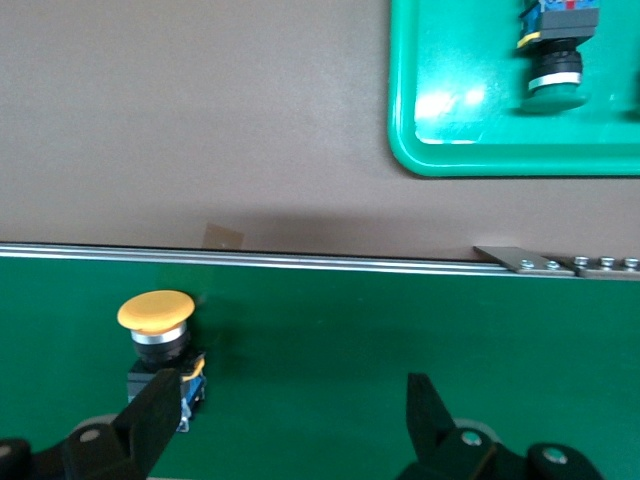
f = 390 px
distance from camera to the spot at (389, 99)?
Approx. 24.9 centimeters

Depth estimate for the tray at (440, 120), please.
Approx. 27.0 centimeters

From this vantage point, how far off is the spot at (179, 108)?
Approx. 27.8 centimeters

Please determine how far apart the spot at (389, 99) and the tray at (440, 120) are.
Approx. 4.5 centimeters

Guess how far the spot at (358, 162) is from the lens.
Approx. 27.9 centimeters

Checking: how far is the spot at (622, 244) from my camera right now?
Approx. 28.2 centimeters

From the camera, how far is the spot at (341, 163)?
Approx. 28.0 centimeters

